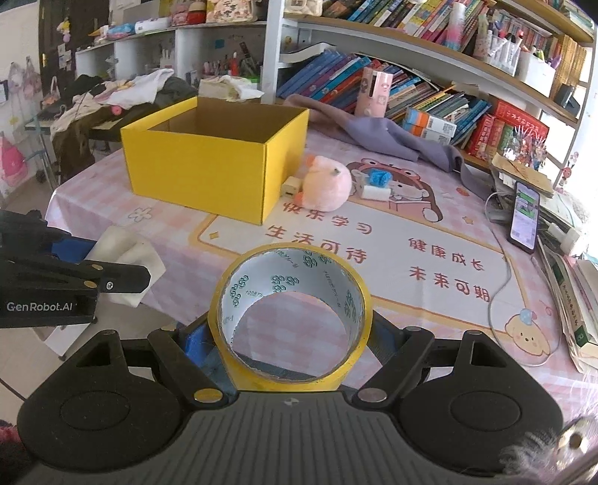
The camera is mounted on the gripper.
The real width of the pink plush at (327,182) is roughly 6.8 centimetres.
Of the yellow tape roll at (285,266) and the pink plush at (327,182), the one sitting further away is the pink plush.
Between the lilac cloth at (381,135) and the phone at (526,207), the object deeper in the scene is the lilac cloth.
